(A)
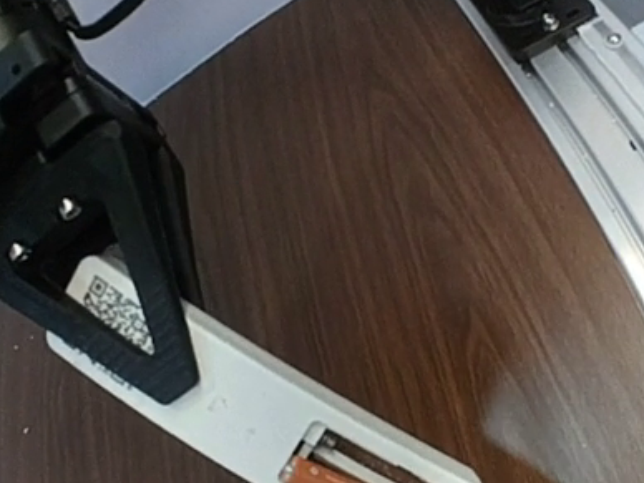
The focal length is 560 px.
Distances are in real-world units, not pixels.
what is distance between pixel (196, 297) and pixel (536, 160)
Roughly 22.7 centimeters
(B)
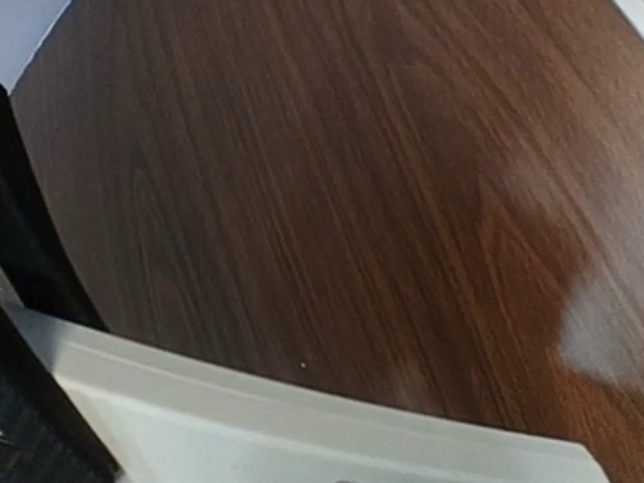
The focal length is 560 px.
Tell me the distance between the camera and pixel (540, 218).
Roughly 19.5 centimeters
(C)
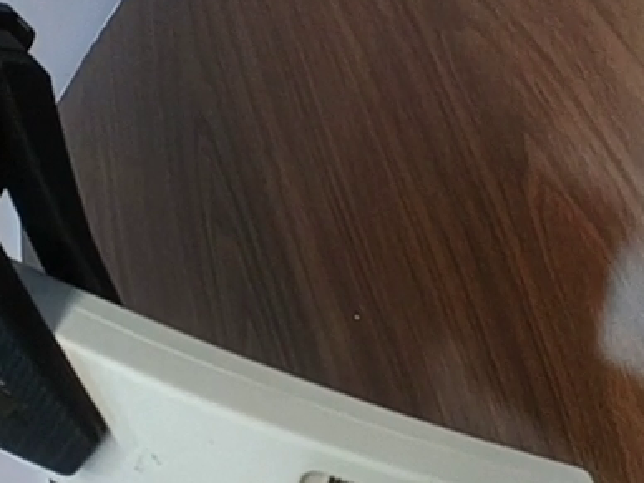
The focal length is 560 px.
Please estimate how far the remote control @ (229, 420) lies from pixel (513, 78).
Roughly 19.2 centimeters
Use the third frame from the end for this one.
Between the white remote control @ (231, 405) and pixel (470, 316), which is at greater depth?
Pixel (470, 316)
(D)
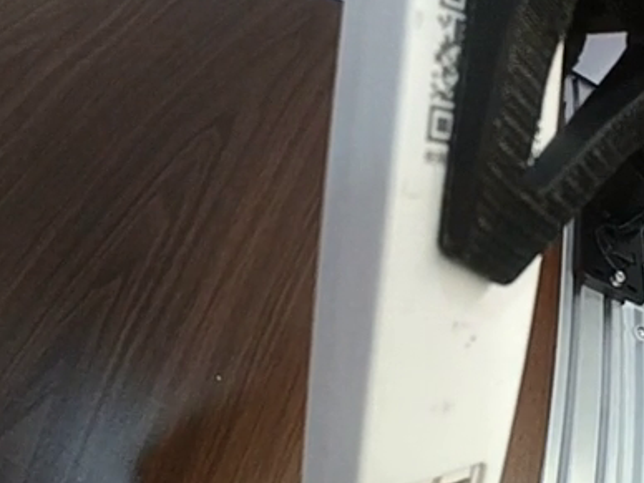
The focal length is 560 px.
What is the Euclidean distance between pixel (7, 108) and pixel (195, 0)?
Roughly 21.5 centimeters
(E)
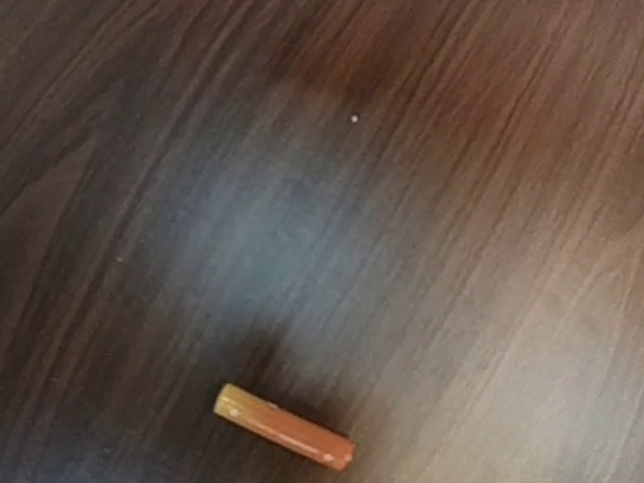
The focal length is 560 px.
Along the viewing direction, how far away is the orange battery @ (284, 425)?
Roughly 15.9 centimeters
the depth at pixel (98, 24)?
Roughly 19.1 centimeters
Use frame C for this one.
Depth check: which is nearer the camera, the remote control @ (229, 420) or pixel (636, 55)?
The remote control @ (229, 420)
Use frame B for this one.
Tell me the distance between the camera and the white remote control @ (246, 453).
Roughly 8.4 centimeters
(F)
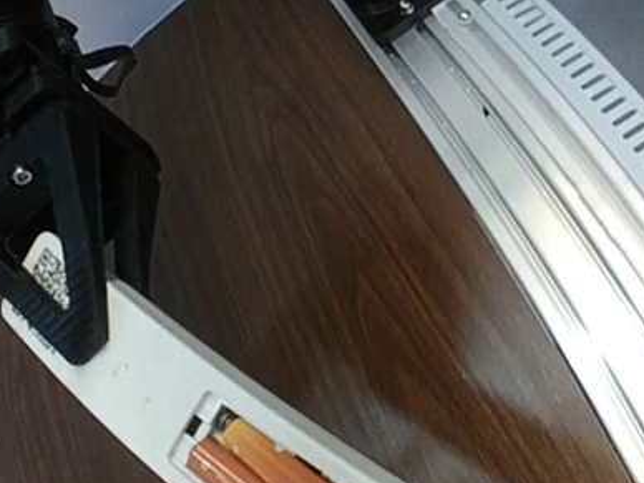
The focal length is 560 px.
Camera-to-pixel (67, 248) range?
Roughly 15.8 centimeters
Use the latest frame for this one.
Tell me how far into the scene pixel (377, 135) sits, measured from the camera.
Roughly 38.5 centimeters
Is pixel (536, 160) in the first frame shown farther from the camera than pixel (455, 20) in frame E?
Yes
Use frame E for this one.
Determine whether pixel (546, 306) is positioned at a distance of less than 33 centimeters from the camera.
Yes
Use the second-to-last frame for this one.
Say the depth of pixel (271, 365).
Roughly 17.1 centimeters
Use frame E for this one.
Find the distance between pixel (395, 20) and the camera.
Roughly 19.6 centimeters
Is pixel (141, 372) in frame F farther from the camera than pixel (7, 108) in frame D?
No
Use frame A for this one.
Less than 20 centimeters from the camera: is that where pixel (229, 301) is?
No
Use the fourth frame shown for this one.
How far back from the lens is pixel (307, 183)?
Roughly 38.5 centimeters
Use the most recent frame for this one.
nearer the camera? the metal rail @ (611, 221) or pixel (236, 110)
The metal rail @ (611, 221)
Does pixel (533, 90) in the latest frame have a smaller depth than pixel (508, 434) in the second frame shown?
No
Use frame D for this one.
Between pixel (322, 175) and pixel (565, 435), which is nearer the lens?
Pixel (565, 435)
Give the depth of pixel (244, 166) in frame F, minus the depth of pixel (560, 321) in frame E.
26.3 centimeters
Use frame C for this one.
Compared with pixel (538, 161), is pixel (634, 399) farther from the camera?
No
